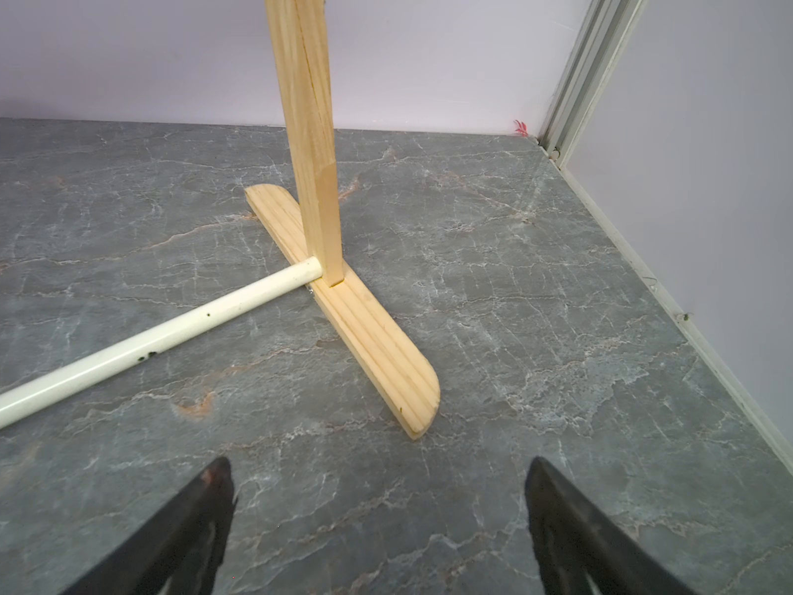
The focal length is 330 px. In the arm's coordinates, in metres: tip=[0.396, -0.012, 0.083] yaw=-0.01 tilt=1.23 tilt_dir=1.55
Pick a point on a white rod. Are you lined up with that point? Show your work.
White rod: at (259, 294)
Spot straight below the gripper: (370, 532)
Error right in the picture ≈ -0.073 m
Error up in the picture ≈ 0.113 m
Picture right, in the arm's axes = (cos(yaw), sin(yaw)) = (cos(-0.01), sin(-0.01)) = (1.000, -0.010)
Picture up, in the arm's axes = (-sin(yaw), cos(yaw)) = (0.010, 1.000)
Move = error right × picture right + error up × picture up = -0.073 × (1.000, -0.010) + 0.113 × (0.010, 1.000) = (-0.072, 0.114) m
New position = tip + move = (0.396, -0.012) + (-0.072, 0.114) = (0.324, 0.102) m
Distance to move = √((-0.072)² + 0.114²) = 0.135 m
Lined up (within 0.02 m)? 0.135 ≥ 0.02, so no
